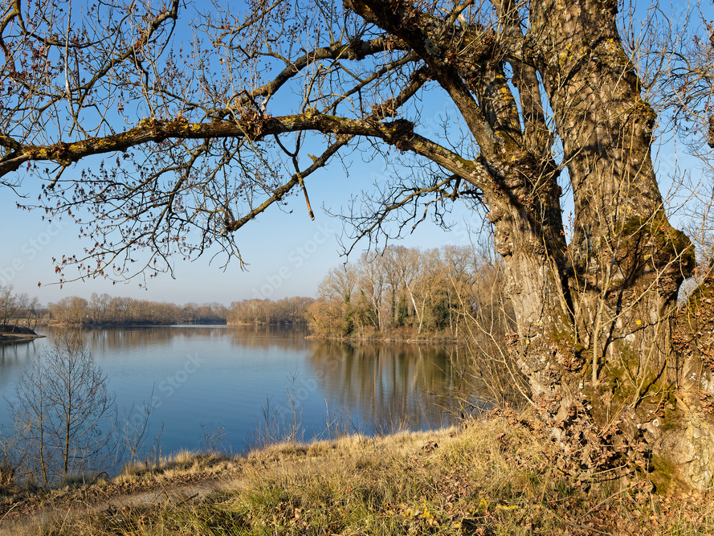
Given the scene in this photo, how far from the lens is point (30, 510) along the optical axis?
6081 mm

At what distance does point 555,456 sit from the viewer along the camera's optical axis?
347cm

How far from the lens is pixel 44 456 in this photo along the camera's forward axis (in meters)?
11.7

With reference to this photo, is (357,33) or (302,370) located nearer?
(357,33)

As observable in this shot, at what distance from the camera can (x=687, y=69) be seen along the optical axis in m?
4.71

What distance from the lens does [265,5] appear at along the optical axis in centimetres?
476

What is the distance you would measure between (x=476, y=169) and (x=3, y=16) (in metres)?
4.30

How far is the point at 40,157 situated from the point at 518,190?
3.82 meters

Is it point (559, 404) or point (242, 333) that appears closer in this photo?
point (559, 404)

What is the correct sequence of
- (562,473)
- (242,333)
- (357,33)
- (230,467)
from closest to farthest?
(562,473)
(357,33)
(230,467)
(242,333)

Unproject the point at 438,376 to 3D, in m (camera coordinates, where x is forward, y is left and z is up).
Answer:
(22.36, -4.27, -5.70)

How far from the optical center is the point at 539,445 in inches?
148

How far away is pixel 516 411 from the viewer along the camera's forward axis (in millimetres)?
4758

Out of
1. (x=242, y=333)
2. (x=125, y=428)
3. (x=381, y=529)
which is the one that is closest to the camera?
(x=381, y=529)

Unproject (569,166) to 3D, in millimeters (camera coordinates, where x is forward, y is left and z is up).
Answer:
(4029, -2017, 962)

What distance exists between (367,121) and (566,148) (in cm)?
186

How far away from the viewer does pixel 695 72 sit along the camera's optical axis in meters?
4.68

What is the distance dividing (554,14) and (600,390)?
3.54m

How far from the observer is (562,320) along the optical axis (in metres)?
3.68

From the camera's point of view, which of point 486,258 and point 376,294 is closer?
point 486,258

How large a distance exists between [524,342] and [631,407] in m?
0.92

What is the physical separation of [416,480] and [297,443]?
7737 mm

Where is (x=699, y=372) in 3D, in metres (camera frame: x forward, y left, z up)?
(3.25, -2.63, -0.80)
